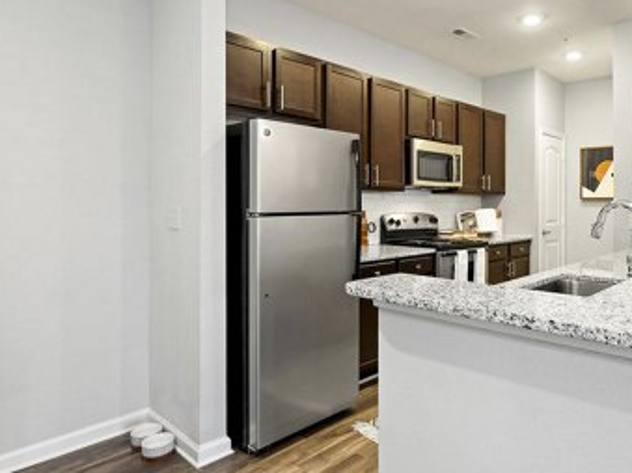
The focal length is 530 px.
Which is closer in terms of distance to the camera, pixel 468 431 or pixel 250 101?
pixel 468 431

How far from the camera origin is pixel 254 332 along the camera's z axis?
8.75 ft

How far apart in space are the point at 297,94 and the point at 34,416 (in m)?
2.27

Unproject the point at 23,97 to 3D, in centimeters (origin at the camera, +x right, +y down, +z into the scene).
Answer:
(-132, -64, 273)

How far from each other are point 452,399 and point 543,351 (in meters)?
0.32

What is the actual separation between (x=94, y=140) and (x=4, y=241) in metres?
0.63

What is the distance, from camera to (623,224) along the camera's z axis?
367 cm

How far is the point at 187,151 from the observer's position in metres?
2.72

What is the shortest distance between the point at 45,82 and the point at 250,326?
1.51 m

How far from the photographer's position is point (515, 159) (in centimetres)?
519

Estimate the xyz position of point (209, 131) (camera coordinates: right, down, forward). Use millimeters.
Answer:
(-480, -494, 2635)

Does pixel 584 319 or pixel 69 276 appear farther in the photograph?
pixel 69 276

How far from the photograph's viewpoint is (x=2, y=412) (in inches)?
106

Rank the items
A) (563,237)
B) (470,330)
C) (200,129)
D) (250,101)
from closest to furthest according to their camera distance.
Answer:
(470,330) → (200,129) → (250,101) → (563,237)

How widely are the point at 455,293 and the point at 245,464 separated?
67.4 inches

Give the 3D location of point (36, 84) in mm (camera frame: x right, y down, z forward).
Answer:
(-1277, -707, 2759)

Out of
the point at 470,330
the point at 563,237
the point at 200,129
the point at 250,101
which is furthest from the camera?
the point at 563,237

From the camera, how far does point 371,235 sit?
4.47 meters

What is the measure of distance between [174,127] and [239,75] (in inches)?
24.0

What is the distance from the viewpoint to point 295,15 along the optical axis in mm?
3893

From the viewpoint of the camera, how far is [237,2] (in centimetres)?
358

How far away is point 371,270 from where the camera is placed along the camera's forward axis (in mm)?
3446
